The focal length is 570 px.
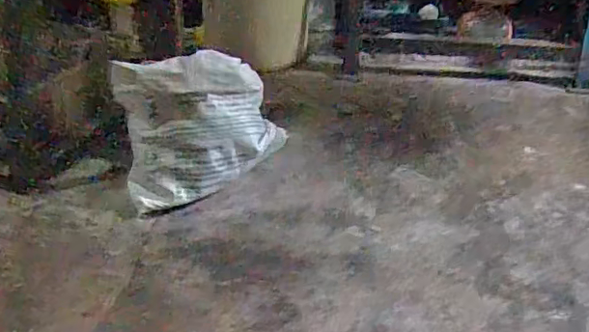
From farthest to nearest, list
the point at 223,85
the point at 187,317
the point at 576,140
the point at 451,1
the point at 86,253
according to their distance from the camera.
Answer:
the point at 451,1
the point at 576,140
the point at 223,85
the point at 86,253
the point at 187,317

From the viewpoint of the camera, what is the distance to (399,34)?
1923 mm

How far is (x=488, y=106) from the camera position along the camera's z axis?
1.631 meters

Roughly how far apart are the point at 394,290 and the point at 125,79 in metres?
0.656

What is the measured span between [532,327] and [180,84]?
0.781m

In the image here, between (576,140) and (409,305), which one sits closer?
(409,305)

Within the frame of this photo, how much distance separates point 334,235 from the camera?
1.140 metres

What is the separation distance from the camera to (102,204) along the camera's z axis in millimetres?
1170

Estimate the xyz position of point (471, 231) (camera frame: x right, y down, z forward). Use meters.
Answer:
(0.355, 0.130, 1.137)

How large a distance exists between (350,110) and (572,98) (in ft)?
2.176

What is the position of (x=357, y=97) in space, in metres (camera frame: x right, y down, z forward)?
(0.181, -0.194, 1.622)

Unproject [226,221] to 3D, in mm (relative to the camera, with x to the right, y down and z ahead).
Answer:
(-137, 112, 1146)

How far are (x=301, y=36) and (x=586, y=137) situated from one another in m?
0.921

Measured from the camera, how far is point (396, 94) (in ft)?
5.445

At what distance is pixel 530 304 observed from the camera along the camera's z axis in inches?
38.38

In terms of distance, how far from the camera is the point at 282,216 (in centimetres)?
116.3

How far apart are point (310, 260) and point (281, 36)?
1.029 meters

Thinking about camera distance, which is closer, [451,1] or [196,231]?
[196,231]

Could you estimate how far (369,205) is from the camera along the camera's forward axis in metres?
1.233

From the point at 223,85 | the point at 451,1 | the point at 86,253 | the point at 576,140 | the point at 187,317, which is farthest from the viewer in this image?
the point at 451,1

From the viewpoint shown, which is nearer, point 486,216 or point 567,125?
point 486,216

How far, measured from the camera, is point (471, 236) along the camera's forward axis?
1.127 meters

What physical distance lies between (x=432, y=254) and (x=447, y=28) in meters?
1.065
